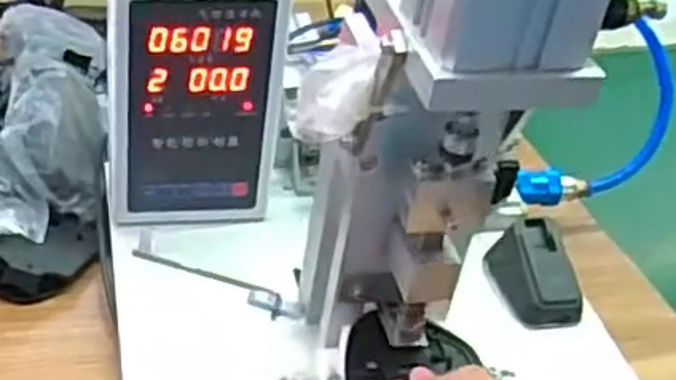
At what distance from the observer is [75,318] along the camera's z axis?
571 millimetres

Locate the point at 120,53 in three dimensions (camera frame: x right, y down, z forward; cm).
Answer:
(-13.1, -8.3, 55.1)

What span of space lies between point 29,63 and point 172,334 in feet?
0.827

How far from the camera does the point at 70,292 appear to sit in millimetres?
587

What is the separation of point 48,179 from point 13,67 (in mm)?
116

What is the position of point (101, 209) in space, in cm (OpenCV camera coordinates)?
(-16.5, 1.4, 63.8)

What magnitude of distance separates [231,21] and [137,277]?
6.81 inches

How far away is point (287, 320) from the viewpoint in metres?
0.579

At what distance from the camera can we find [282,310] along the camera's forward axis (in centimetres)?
58.5

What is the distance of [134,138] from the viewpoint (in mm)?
587

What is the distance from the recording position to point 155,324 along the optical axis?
562mm

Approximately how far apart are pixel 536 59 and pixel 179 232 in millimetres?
320

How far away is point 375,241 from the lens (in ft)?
1.662

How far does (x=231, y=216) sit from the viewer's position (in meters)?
0.650

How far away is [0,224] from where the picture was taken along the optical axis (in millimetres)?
581

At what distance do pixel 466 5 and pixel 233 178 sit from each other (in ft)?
0.960

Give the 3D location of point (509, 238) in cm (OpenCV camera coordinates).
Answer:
(10.9, 3.1, 63.8)

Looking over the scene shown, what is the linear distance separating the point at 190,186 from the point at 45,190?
0.333 feet
